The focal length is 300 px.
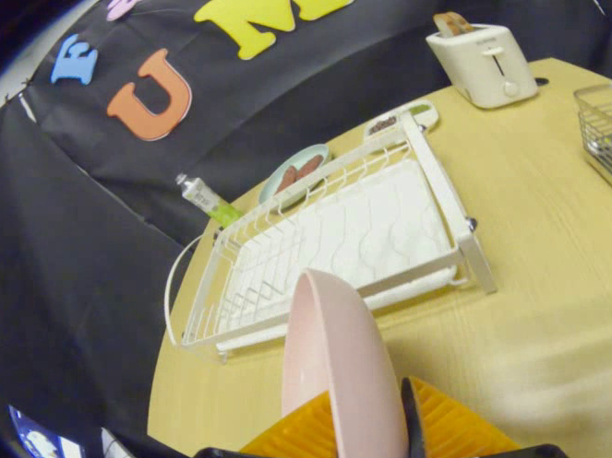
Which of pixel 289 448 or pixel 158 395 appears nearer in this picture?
pixel 289 448

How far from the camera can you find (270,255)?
0.496 metres

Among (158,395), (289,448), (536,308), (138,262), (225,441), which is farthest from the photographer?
(138,262)

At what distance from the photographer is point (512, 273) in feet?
0.671

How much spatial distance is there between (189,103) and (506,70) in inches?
30.75

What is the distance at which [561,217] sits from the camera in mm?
197

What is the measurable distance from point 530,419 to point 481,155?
345 mm

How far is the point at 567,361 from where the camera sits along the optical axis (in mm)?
126

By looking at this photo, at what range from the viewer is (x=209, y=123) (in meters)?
0.789

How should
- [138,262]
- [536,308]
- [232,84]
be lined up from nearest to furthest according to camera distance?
[536,308]
[232,84]
[138,262]

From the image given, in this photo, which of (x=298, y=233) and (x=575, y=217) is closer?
(x=575, y=217)

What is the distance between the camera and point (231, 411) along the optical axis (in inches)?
13.45

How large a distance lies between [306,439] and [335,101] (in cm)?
79.1

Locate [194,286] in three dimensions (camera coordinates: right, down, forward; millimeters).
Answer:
(-292, 154, 711)

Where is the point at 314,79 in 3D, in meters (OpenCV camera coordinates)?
(-0.007, -0.444, 0.679)

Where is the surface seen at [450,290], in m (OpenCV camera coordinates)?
(0.129, 0.063, 0.239)

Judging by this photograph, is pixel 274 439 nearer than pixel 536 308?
Yes

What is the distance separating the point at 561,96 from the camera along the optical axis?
28.5 cm

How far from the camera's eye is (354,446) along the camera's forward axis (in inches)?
2.56

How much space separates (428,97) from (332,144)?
0.258 meters

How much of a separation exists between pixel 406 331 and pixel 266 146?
0.731 meters

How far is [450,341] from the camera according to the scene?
20.8 cm

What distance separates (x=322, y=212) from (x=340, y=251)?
0.114 metres
